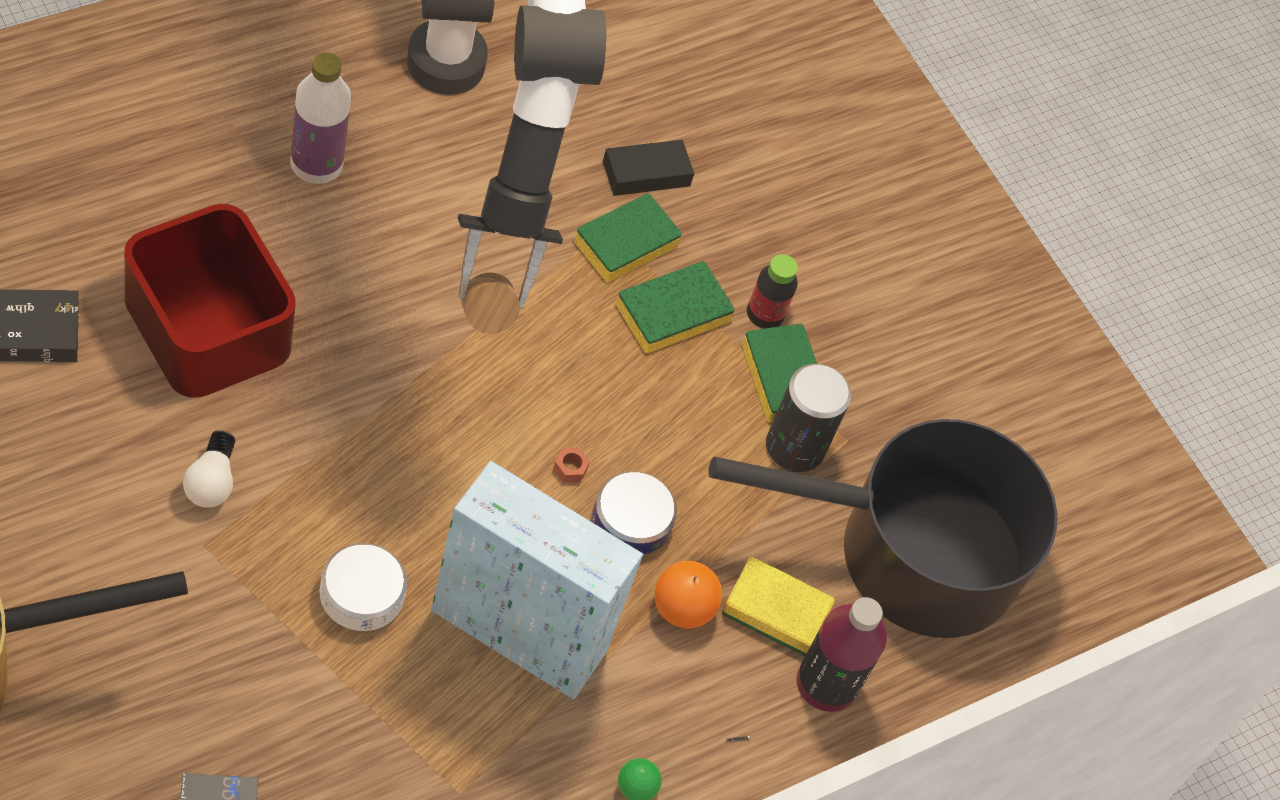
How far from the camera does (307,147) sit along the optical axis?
2.677 m

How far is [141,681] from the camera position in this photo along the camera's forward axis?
2.388 meters

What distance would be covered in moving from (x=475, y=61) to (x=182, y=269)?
0.427 meters

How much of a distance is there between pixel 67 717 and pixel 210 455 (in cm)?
30.1

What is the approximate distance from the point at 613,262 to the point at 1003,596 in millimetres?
568

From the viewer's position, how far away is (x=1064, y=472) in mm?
2701

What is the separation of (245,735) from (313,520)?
9.67 inches

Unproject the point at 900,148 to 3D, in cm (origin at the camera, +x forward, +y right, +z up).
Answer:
(289.9, 30.6, 29.6)

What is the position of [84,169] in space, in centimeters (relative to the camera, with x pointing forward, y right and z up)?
(268.6, -60.5, 25.1)

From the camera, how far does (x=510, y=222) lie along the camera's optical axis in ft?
7.497

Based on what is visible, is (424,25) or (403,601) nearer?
(403,601)

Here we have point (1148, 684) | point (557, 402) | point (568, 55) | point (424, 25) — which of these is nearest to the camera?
point (568, 55)

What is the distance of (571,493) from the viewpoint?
2.579 meters

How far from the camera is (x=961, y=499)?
2.654 metres

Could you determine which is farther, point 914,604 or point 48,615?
point 914,604

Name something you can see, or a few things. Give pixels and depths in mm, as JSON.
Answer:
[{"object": "can", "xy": [636, 510], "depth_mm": 2542}]

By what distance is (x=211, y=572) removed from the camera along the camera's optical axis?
2.461 m

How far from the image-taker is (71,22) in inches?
109.68
